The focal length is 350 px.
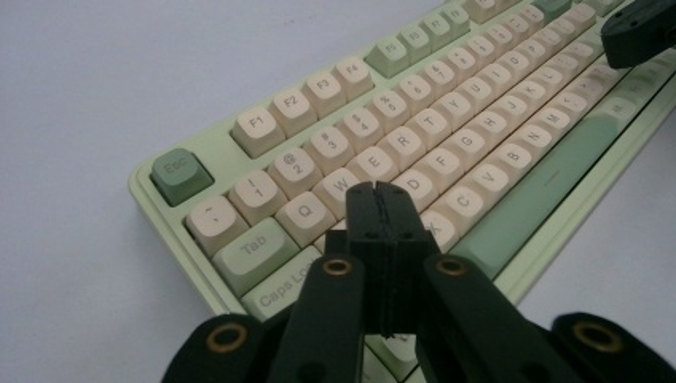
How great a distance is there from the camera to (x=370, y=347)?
10.9cm

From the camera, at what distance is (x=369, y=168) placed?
149 mm

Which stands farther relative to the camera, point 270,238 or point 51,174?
point 51,174

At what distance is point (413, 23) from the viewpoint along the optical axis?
0.20 meters

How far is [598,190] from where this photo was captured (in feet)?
0.52

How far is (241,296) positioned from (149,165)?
2.73 inches

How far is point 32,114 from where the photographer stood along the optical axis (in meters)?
0.20

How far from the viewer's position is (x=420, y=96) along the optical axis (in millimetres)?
171

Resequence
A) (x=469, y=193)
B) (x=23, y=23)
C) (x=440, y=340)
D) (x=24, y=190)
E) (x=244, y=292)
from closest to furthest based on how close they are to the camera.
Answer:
(x=440, y=340)
(x=244, y=292)
(x=469, y=193)
(x=24, y=190)
(x=23, y=23)

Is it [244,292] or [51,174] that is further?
[51,174]

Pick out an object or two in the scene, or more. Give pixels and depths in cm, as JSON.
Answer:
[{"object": "keyboard", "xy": [479, 120], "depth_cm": 16.9}]

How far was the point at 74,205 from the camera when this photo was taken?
0.552 ft

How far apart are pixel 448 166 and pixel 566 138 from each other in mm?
70

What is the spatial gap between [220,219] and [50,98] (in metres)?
0.17

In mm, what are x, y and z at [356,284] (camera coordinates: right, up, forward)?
(3, -18, 65)

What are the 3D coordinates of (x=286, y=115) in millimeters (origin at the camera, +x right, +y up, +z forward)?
(-23, 34, 155)

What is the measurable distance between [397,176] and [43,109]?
0.692ft

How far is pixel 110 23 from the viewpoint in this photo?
254 millimetres
